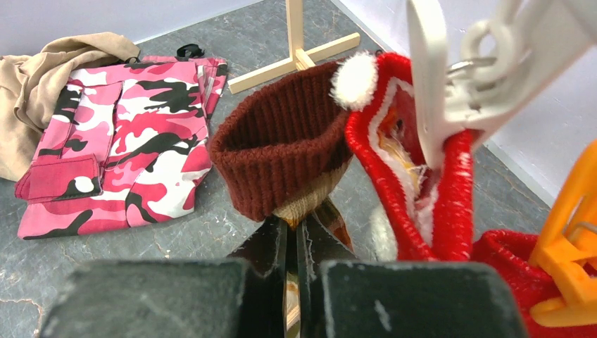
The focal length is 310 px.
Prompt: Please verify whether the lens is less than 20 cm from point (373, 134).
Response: Yes

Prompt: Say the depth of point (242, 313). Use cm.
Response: 3.5 cm

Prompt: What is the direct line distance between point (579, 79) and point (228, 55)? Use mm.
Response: 545 mm

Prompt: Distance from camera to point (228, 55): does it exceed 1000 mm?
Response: No

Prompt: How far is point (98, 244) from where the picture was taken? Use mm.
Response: 416 mm

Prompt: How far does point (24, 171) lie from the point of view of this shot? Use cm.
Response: 45.8 cm

